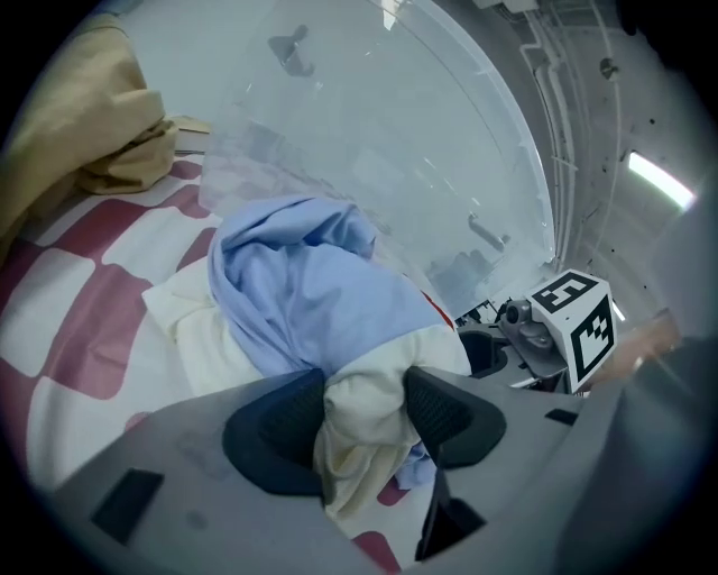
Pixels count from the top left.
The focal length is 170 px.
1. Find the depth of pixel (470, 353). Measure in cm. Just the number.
16.3
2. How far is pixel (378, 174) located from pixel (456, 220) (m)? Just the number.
0.321
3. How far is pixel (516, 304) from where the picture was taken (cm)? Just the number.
13.2
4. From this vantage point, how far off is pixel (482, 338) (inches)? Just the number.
6.1
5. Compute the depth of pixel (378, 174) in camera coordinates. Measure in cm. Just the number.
47.0
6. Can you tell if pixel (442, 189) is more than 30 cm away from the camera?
yes
